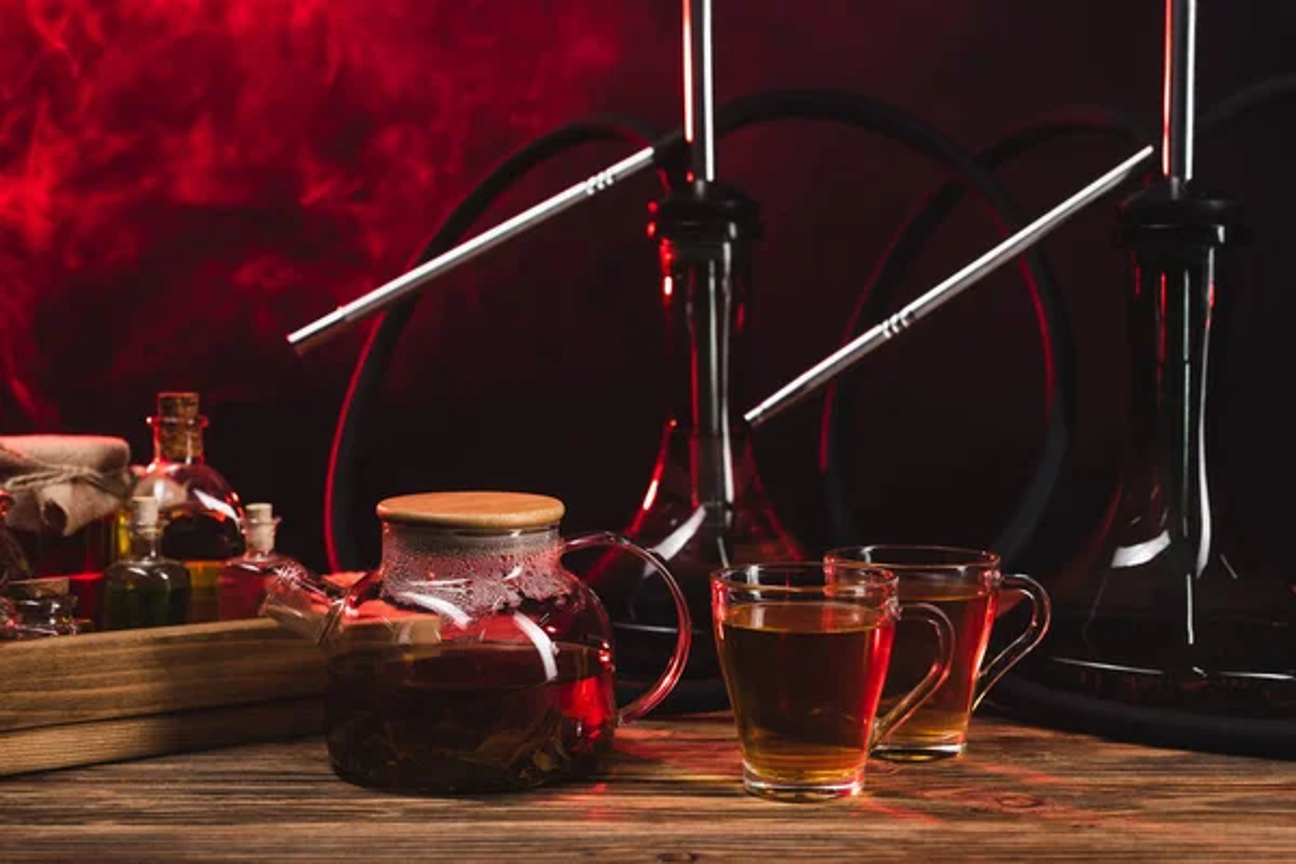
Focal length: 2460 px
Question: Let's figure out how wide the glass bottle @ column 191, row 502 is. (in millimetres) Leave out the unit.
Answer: 58

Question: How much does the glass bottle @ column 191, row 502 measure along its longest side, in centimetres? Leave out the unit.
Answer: 13.1

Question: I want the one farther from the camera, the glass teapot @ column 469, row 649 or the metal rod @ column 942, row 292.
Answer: metal rod

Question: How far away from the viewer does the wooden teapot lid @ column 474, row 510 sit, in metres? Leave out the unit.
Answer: 1.148

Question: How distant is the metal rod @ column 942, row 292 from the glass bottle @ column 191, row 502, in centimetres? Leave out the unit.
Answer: 44.1

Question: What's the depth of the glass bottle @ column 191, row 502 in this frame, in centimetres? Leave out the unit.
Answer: 140.2

